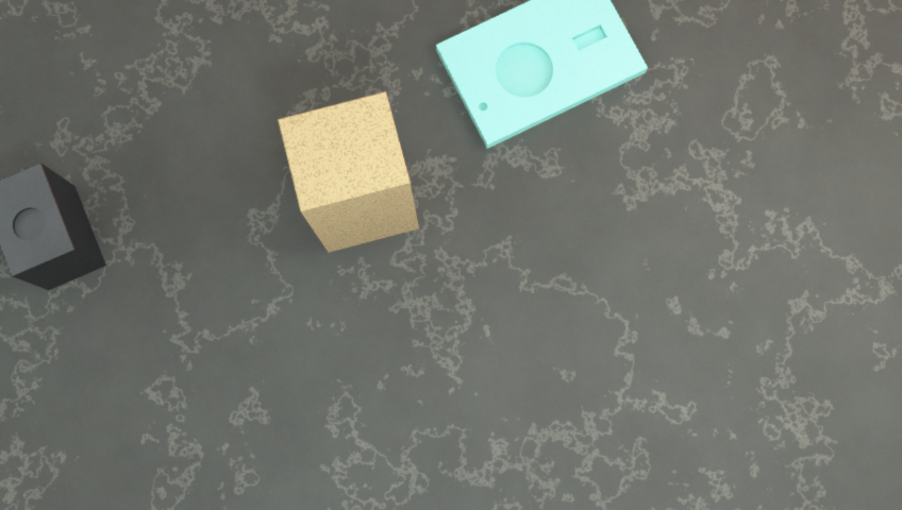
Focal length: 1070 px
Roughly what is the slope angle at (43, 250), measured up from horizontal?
0°
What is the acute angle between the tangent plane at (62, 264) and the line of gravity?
0°
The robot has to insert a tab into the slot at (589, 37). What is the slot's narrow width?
11 mm
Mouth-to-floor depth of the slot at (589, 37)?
7 mm
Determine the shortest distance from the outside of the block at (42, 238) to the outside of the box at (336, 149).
160 mm
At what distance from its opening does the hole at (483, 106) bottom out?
4 mm
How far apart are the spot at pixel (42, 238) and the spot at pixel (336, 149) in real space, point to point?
224 mm
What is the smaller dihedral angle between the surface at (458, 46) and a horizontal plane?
0°
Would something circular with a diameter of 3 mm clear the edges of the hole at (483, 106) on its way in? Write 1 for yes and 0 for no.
1
